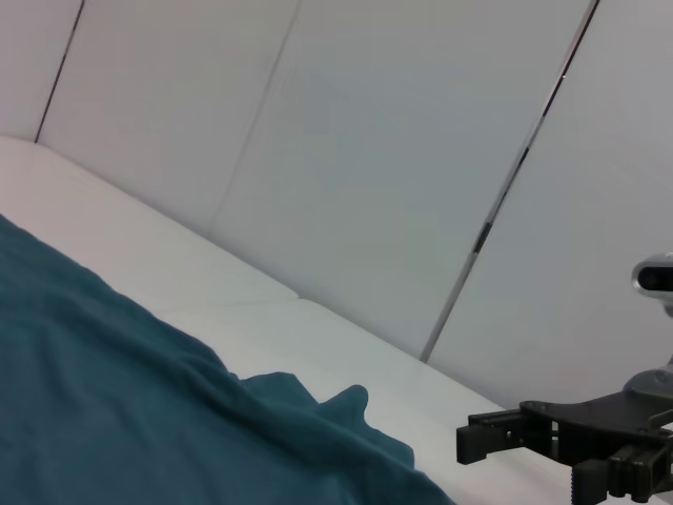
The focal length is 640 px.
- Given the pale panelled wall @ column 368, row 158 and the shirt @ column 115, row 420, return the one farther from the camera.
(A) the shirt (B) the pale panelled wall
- B
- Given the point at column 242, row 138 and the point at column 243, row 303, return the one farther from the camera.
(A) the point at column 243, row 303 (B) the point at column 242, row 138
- B
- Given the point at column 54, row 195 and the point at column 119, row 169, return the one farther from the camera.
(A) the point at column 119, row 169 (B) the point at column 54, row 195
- A
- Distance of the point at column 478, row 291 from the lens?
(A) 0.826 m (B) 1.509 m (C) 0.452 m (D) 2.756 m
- A
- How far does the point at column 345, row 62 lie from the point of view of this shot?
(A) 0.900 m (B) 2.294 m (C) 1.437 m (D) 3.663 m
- A
